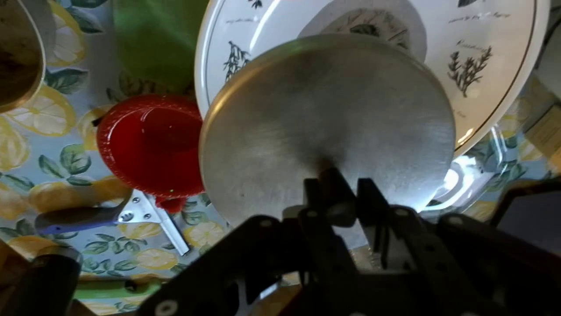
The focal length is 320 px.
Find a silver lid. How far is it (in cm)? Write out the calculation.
Location: (298, 110)
Edges: (200, 137), (452, 113)
Size in pixels = sqrt((452 - 200)^2 + (137 - 113)^2) = 253 px
Physical size ≈ 13.2 cm
Distance from the camera = focal length * physical size / size in pixels = 320 * 13.2 / 253 = 16.7 cm
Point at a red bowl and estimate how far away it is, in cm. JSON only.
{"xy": [153, 145], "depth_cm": 41.4}
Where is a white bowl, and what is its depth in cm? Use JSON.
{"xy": [477, 101], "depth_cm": 36.3}
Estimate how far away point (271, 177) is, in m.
0.179
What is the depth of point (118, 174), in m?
0.382
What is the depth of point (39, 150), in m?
0.411
